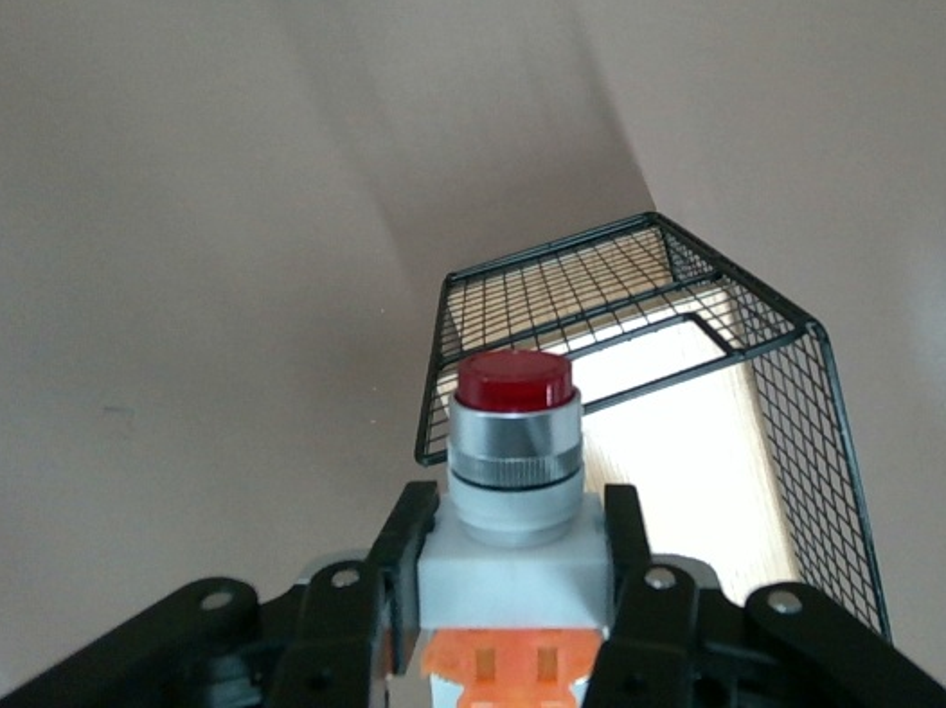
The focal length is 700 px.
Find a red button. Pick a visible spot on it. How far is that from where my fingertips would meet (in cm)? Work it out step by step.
Where the fingertips would meet: pixel (519, 547), depth ≈ 16.4 cm
Red button: pixel (511, 380), depth ≈ 13.4 cm
Forward = object depth - fingertip depth = 13.4 - 16.4 = -3.0 cm
Right of the fingertips ≈ 0.0 cm
Down from the fingertips ≈ -4.4 cm
Distance = √(forward² + right² + down²) = √((-3.0)² + 0.0² + (-4.4)²) = 5.3 cm
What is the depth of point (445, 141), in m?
0.464
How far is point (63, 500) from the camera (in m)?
0.498
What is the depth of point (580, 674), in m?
0.134
